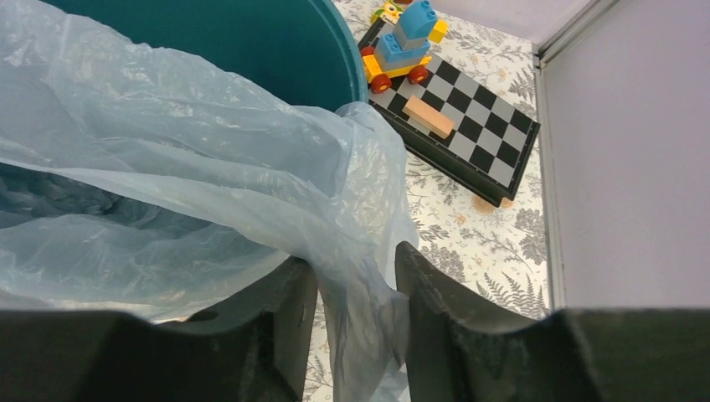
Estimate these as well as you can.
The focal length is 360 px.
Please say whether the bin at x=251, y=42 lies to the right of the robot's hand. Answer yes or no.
no
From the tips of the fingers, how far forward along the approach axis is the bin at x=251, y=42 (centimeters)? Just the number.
21.9
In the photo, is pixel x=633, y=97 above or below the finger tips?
above
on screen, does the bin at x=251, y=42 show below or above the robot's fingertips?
above
